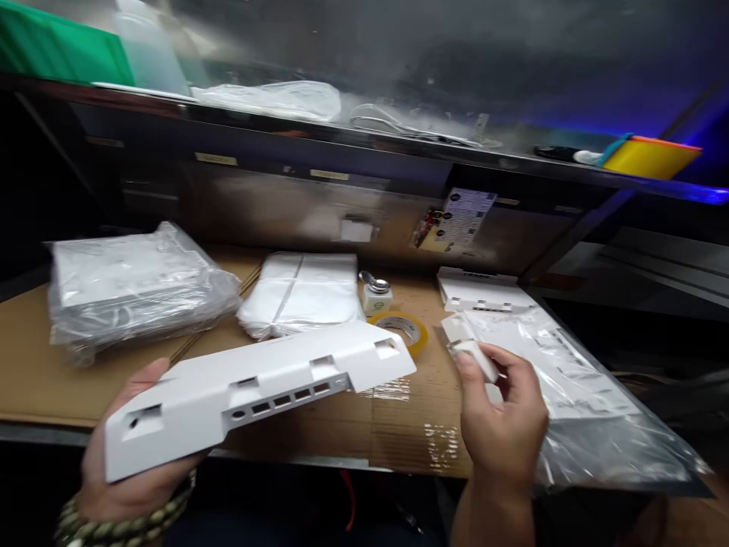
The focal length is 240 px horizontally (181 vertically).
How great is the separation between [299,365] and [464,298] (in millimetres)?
444

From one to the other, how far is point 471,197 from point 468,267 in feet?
0.876

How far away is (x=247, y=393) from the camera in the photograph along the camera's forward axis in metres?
0.190

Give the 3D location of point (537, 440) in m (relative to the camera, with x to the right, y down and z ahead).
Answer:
(0.134, 0.171, 0.177)

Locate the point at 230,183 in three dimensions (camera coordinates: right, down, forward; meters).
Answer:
(-0.361, -0.324, 0.659)

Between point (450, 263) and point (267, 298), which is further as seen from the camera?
point (450, 263)

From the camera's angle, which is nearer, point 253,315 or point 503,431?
point 503,431

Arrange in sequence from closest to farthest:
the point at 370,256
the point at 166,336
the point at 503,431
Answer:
the point at 503,431 < the point at 166,336 < the point at 370,256

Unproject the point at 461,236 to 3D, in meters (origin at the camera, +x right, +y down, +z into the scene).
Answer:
(0.231, -0.118, 0.558)

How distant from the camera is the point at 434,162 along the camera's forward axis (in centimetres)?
53.5

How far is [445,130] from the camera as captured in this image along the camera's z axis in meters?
0.418

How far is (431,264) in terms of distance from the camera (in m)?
0.667

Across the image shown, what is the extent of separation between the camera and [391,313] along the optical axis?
448 millimetres

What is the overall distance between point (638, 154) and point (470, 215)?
10.02 inches

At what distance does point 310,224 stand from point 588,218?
2.326ft

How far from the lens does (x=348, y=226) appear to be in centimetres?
56.2

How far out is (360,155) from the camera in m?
0.510

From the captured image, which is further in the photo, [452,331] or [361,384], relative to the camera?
[452,331]

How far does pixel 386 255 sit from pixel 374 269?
2.80 inches

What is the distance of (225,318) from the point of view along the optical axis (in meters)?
0.439

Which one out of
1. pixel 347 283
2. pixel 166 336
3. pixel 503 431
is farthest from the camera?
pixel 347 283

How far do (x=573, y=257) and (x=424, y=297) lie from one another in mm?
575

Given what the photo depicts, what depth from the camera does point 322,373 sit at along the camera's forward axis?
0.691 ft
